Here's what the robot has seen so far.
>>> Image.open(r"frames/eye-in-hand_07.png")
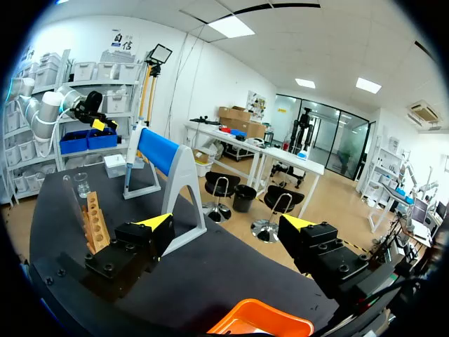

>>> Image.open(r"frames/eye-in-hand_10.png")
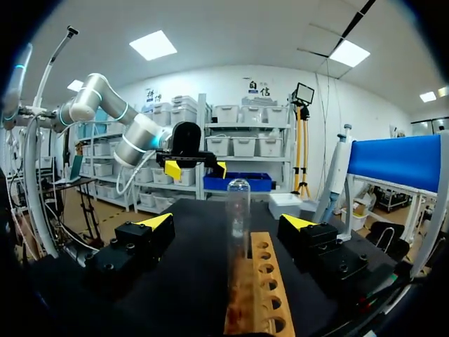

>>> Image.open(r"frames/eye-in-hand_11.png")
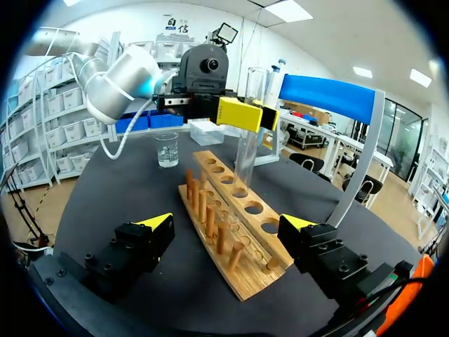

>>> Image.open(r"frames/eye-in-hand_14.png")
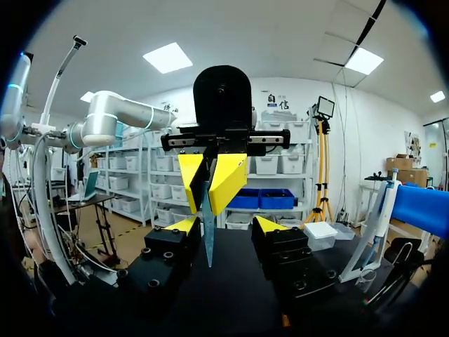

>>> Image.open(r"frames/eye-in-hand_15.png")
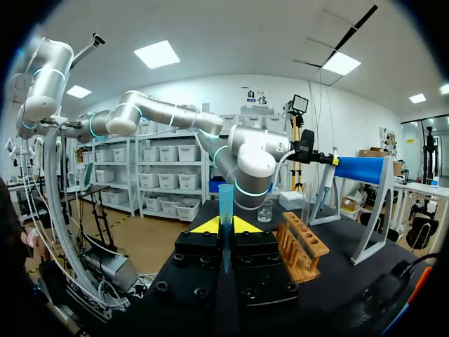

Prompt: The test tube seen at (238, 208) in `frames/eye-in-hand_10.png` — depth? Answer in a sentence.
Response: The depth of the test tube seen at (238, 208) in `frames/eye-in-hand_10.png` is 0.4 ft.

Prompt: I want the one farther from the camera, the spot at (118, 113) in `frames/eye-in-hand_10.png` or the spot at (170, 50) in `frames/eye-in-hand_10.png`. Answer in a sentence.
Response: Of the spot at (118, 113) in `frames/eye-in-hand_10.png` and the spot at (170, 50) in `frames/eye-in-hand_10.png`, the one with the larger depth is the spot at (170, 50) in `frames/eye-in-hand_10.png`.

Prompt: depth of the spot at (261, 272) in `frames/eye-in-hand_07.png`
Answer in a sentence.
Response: The spot at (261, 272) in `frames/eye-in-hand_07.png` has a depth from the camera of 1.0 ft.

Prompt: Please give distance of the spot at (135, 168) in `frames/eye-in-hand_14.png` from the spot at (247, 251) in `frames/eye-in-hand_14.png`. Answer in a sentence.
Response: The spot at (135, 168) in `frames/eye-in-hand_14.png` and the spot at (247, 251) in `frames/eye-in-hand_14.png` are 7.8 ft apart.

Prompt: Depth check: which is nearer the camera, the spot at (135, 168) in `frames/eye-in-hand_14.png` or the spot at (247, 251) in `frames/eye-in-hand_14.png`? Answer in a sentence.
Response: The spot at (135, 168) in `frames/eye-in-hand_14.png` and the spot at (247, 251) in `frames/eye-in-hand_14.png` differ in depth, and the closer of them is the spot at (247, 251) in `frames/eye-in-hand_14.png`.

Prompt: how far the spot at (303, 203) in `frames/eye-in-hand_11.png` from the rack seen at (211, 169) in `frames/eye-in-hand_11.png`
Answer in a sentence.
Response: The straight-line distance between the spot at (303, 203) in `frames/eye-in-hand_11.png` and the rack seen at (211, 169) in `frames/eye-in-hand_11.png` is 0.7 ft.

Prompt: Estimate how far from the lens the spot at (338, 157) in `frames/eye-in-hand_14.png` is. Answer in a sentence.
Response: The camera sees the spot at (338, 157) in `frames/eye-in-hand_14.png` at a depth of 6.5 ft.

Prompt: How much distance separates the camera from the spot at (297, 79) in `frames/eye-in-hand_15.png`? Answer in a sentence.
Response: The range from the camera to the spot at (297, 79) in `frames/eye-in-hand_15.png` is 7.9 ft.

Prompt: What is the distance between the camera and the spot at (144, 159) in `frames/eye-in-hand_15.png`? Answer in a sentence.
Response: The camera sees the spot at (144, 159) in `frames/eye-in-hand_15.png` at a depth of 7.1 ft.

